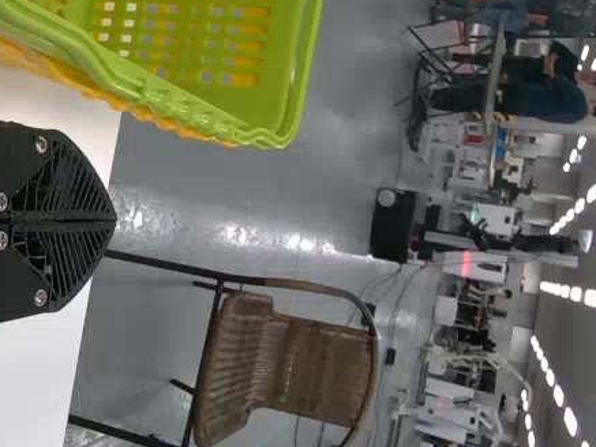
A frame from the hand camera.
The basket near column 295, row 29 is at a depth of 0.37 m.
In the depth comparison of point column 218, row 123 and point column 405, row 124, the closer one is point column 218, row 123.
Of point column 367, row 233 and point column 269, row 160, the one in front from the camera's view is point column 269, row 160.
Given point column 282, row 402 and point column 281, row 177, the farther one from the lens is point column 281, row 177.
